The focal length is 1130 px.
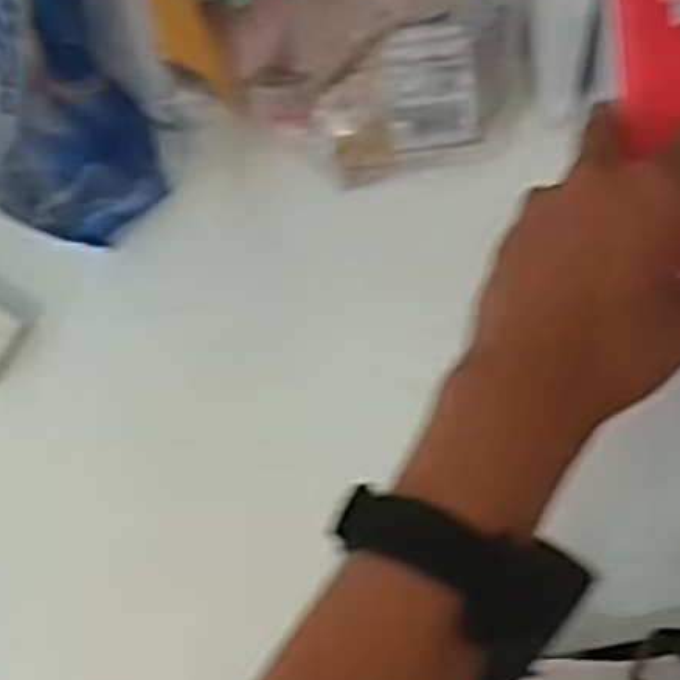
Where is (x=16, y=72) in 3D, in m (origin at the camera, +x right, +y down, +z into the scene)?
(-0.148, -0.120, 0.560)

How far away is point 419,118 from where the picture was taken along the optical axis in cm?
63.1

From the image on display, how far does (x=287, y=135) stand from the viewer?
25.77 inches

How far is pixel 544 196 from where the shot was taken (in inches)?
16.66

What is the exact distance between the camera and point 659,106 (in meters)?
0.453

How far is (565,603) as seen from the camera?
40.8 centimetres

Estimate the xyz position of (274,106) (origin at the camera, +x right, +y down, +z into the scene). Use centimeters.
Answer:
(-3.5, -12.4, 64.6)

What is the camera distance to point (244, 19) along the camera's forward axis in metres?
0.624

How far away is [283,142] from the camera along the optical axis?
25.98 inches

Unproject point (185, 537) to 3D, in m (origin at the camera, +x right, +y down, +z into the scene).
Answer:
(-0.145, 0.187, 1.059)

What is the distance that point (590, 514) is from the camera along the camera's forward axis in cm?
65.4

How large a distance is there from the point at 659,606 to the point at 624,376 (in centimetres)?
32.4

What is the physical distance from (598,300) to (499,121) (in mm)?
295

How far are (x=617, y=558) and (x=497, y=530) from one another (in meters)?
0.334

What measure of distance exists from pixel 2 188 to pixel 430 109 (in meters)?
0.224

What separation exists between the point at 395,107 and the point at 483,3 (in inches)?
2.77

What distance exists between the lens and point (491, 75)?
0.625m
